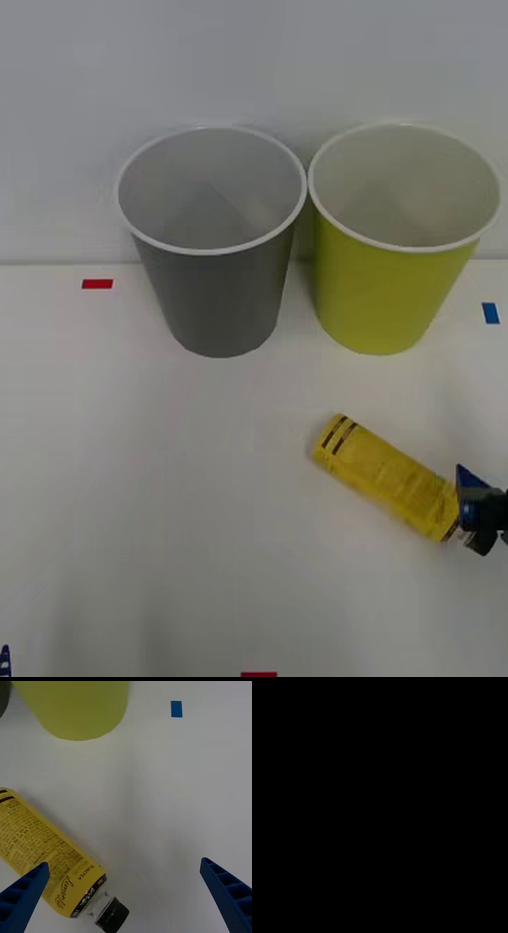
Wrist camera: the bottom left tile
The direct distance between the light green bin at (67, 685) and the surface at (52, 796) works out to 14 centimetres.
Measured from the camera, the surface at (177, 882) is 25 centimetres away.
Along the optical axis, the surface at (111, 836) is offset behind the light green bin at (67, 685) by 5 centimetres.
The camera sees the surface at (91, 709) at a depth of 27 centimetres.
Along the camera's viewing axis, the surface at (154, 725) is 34 centimetres out.
The direct distance between the surface at (177, 882) and the surface at (20, 752) works out to 30 centimetres.
